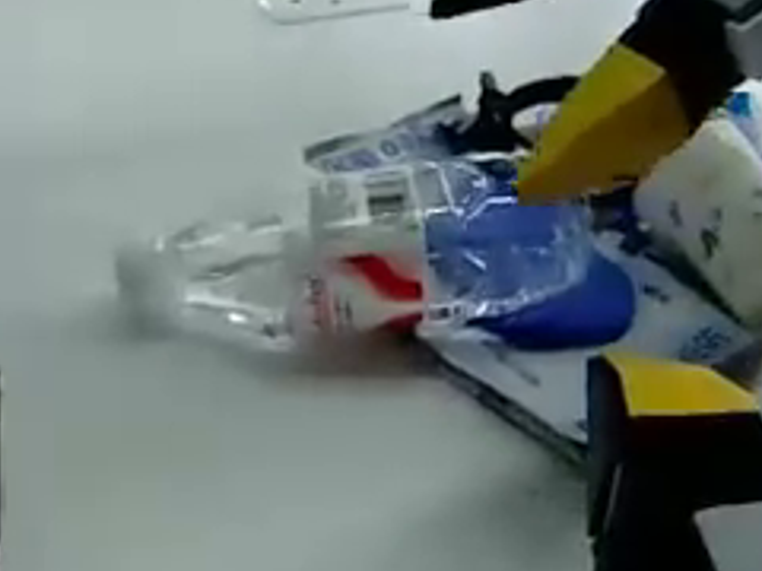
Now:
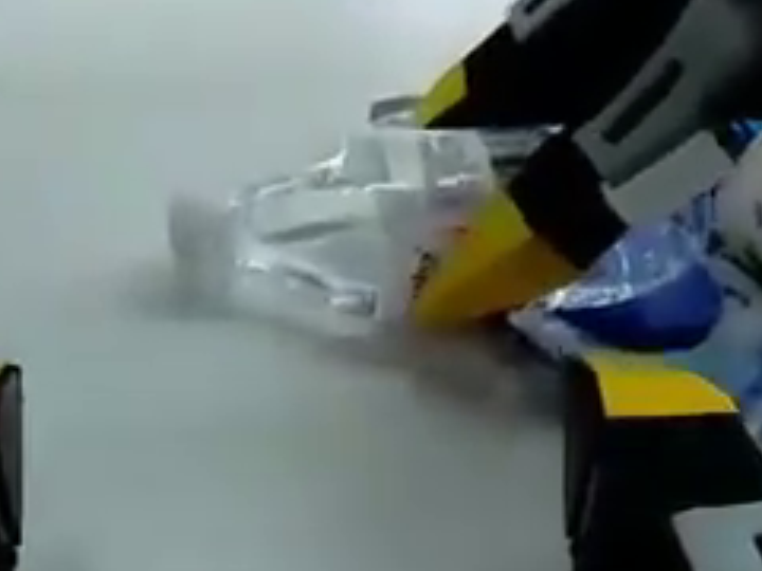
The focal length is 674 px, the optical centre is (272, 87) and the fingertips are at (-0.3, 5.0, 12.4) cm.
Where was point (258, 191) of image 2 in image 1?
[193, 234]
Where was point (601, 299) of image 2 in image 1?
[510, 308]
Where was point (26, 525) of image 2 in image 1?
[3, 524]
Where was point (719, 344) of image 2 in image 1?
[635, 340]
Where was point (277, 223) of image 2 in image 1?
[215, 262]
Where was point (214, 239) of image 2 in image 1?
[153, 283]
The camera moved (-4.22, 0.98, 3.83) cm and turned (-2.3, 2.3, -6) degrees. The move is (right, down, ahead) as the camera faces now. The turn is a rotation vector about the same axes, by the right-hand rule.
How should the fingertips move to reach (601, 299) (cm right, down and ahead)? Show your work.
In image 1: (510, 308)
Lens distortion: too large to triangulate
Estimated depth ≈ 20.7 cm
Right of the camera ≈ 11.5 cm
Down from the camera ≈ 7.4 cm
From the fingertips = (right, down, depth) - fingertips = (11.5, 7.4, 20.7) - (-0.3, 5.0, 12.4) = (11.8, 2.4, 8.3) cm
Between the fingers? no
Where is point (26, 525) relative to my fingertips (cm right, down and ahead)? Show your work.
In image 1: (3, 524)
Lens distortion: too large to triangulate
Estimated depth ≈ 13.4 cm
Right of the camera ≈ -6.1 cm
Down from the camera ≈ 10.9 cm
From the fingertips = (right, down, depth) - fingertips = (-6.1, 10.9, 13.4) - (-0.3, 5.0, 12.4) = (-5.8, 5.9, 1.0) cm
Between the fingers? no
